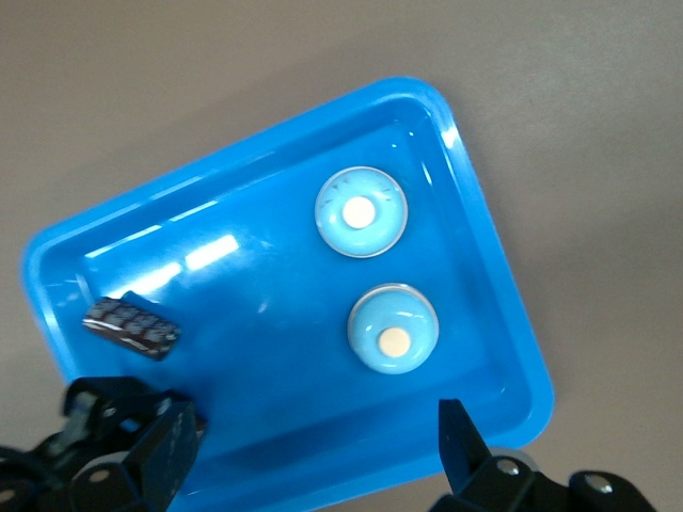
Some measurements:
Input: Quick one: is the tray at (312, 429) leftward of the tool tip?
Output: Yes
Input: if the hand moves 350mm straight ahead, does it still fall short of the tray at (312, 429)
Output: No
